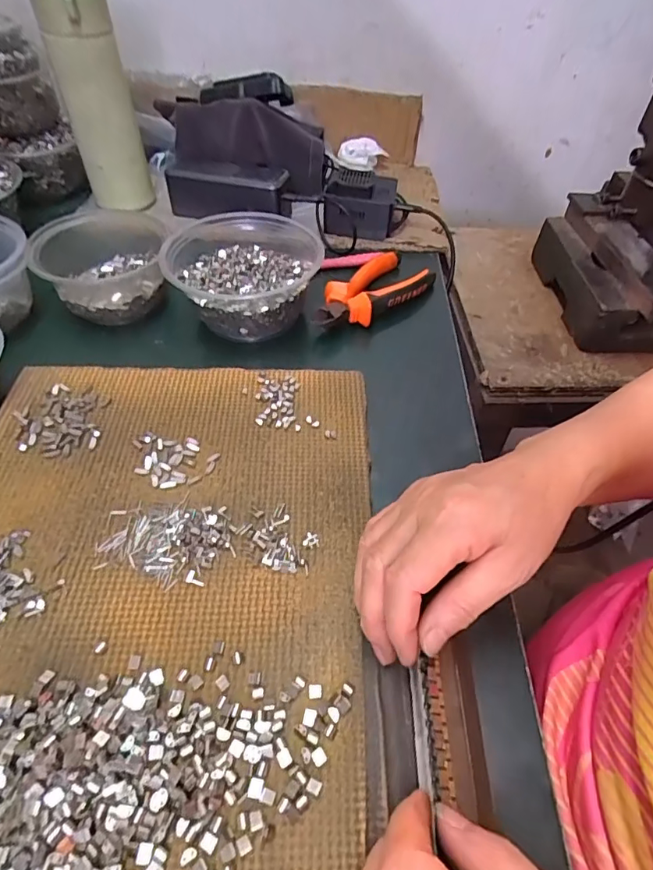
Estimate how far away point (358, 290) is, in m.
0.47
